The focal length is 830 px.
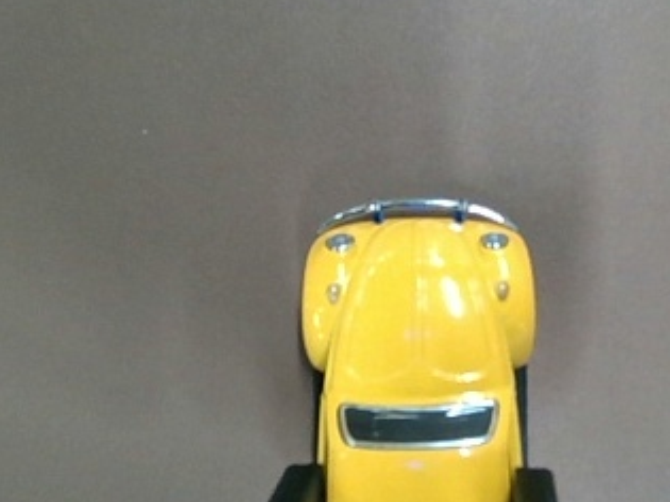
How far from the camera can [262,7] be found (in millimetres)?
181

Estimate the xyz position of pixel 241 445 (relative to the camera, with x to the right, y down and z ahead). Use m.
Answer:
(-0.020, 0.042, 0.188)

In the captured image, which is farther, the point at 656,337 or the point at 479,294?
the point at 656,337

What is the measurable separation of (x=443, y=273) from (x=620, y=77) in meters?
0.064

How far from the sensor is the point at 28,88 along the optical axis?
188 mm

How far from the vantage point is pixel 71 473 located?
0.630 ft

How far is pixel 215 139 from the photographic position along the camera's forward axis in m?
0.184

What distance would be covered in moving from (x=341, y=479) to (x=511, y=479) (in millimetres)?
32

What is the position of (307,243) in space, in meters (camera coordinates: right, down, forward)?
(-0.005, -0.002, 0.184)

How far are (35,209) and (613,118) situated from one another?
12.7 cm

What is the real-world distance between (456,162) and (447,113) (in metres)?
0.011

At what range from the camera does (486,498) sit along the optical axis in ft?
0.493

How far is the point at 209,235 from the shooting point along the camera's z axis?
0.609 ft

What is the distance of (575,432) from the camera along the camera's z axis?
7.12 inches

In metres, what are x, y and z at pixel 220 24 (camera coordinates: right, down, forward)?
(-0.024, -0.049, 0.182)

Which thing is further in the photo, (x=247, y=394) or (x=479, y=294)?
(x=247, y=394)

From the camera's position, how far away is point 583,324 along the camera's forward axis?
179 mm

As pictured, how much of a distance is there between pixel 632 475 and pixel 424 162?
0.085 meters

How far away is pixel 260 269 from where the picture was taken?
185mm
